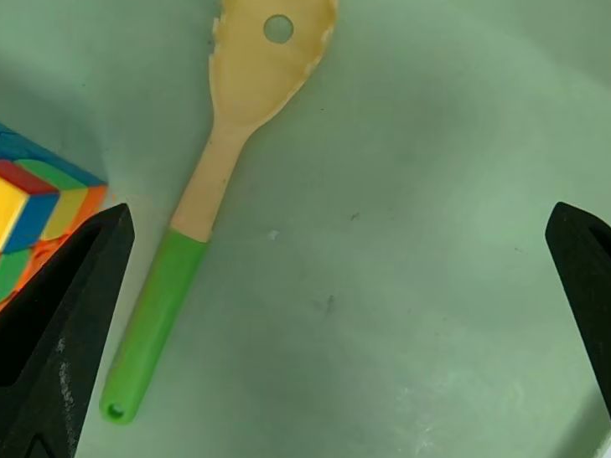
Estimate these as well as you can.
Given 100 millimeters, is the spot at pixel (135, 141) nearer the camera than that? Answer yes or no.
No
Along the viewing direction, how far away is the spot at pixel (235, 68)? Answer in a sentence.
From where the picture was taken, the spot at pixel (235, 68) is about 191 millimeters away.
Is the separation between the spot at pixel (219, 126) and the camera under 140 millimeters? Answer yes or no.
No
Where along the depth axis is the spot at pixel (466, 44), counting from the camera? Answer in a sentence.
By my estimate, the spot at pixel (466, 44) is 204 millimeters from the camera.
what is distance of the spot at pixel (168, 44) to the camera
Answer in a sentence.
Relative to the camera, the spot at pixel (168, 44) sits at a depth of 203 millimeters.
